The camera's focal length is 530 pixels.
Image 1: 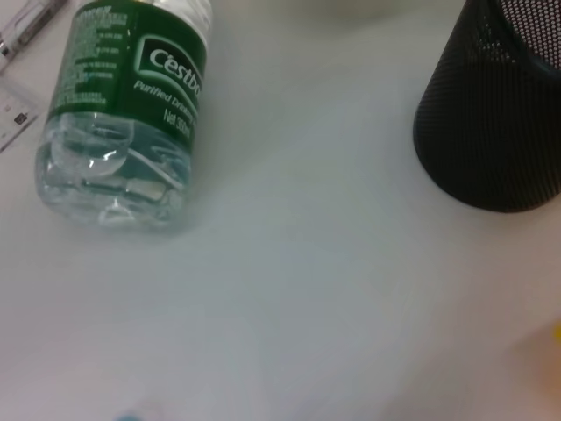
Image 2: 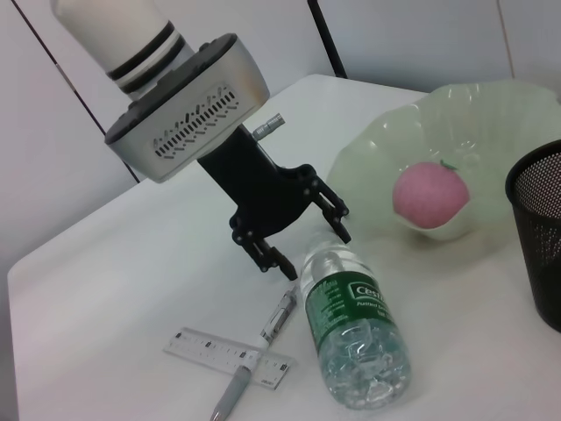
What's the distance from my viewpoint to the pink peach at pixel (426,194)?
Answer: 438 mm
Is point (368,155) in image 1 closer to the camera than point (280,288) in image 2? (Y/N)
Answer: Y
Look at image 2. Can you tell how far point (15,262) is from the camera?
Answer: 827 mm
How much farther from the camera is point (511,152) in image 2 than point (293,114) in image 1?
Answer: 244 mm
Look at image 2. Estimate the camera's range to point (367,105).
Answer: 740 mm
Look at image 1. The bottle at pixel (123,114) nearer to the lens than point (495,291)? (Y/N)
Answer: Y
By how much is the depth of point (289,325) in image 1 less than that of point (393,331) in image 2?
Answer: 120 mm
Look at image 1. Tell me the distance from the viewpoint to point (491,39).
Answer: 171 mm
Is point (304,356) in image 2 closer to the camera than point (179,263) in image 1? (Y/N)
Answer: N
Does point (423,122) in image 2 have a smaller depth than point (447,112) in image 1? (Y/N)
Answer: N
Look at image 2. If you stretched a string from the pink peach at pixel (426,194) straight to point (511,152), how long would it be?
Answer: 129 mm
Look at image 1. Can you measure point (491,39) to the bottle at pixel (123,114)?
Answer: 131 mm
